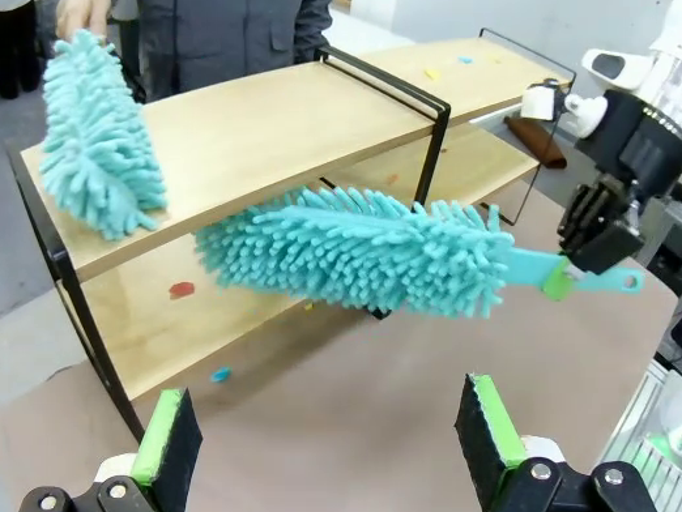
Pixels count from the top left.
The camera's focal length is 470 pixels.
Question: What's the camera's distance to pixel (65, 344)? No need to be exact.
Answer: Roughly 1.52 m from the viewpoint.

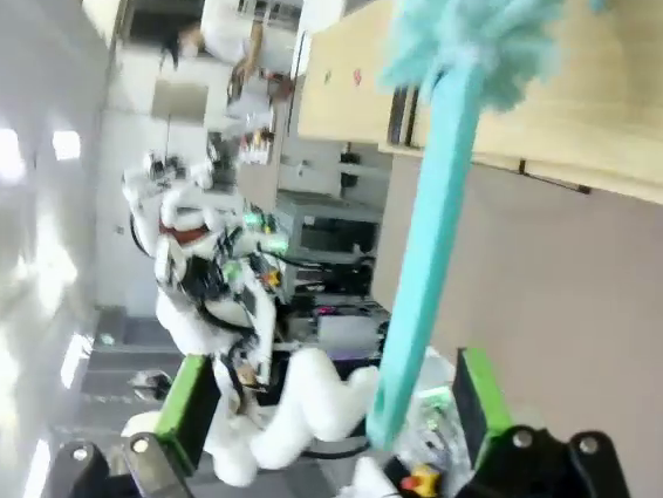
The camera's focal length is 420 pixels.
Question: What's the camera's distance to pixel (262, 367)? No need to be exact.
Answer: Roughly 2.64 m from the viewpoint.

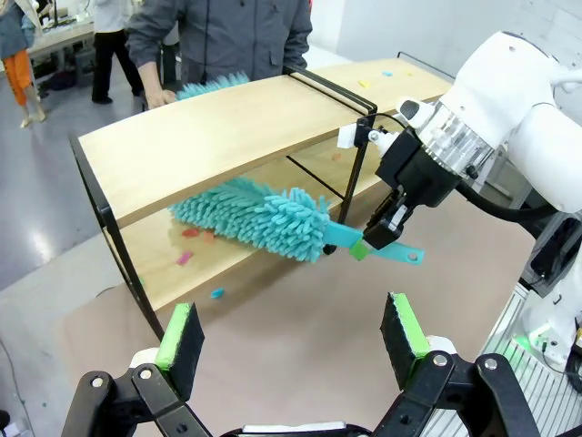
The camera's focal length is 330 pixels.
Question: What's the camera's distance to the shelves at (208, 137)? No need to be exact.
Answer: Roughly 0.41 m from the viewpoint.

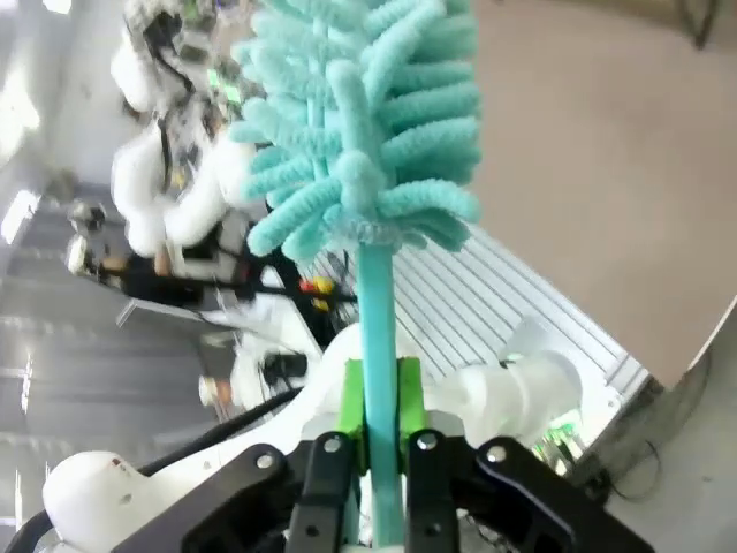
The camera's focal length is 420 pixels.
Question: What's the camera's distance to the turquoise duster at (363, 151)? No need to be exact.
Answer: Roughly 0.10 m from the viewpoint.

